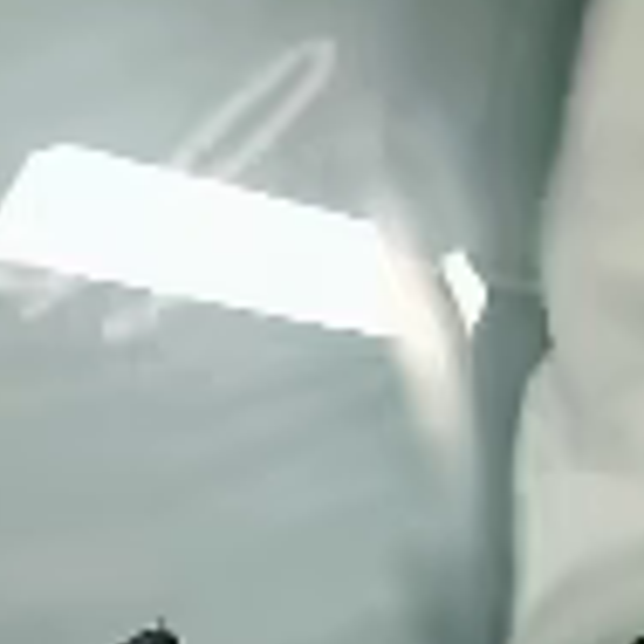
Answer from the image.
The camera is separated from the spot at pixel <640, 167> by 23.0 cm.
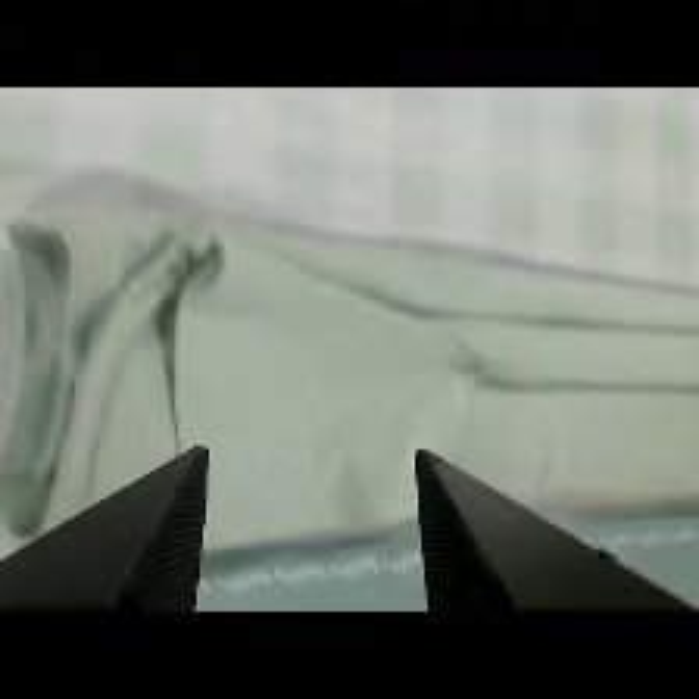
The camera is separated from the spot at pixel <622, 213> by 53.6 cm.
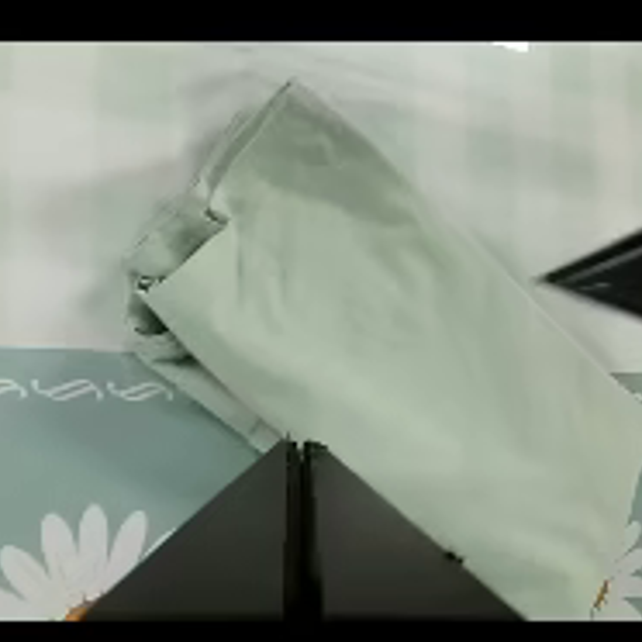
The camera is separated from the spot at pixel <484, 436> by 48.9 cm.
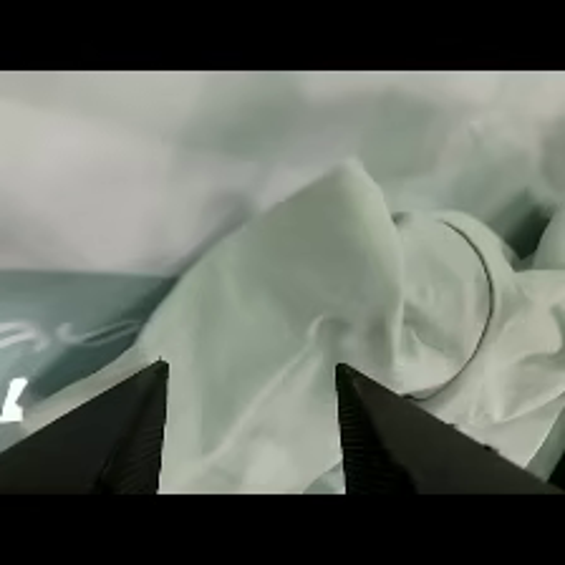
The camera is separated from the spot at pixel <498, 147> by 29.8 cm.
